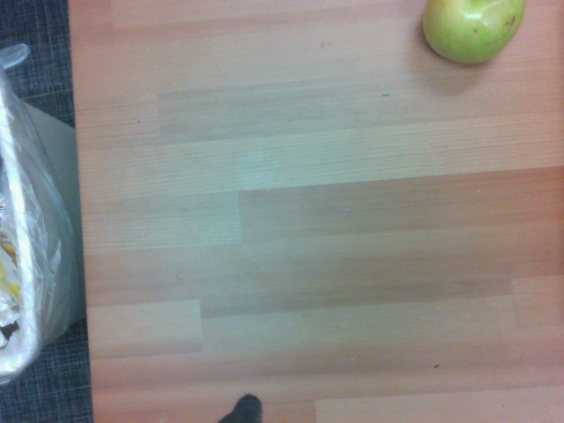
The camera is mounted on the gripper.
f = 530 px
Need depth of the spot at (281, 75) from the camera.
0.432 meters
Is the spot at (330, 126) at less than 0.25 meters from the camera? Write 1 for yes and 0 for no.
0
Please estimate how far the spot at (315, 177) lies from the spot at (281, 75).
0.087 meters
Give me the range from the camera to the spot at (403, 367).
0.415 meters
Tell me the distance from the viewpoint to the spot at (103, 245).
0.430 meters
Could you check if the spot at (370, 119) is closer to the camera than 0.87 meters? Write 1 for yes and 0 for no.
1
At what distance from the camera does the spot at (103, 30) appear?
0.439 meters
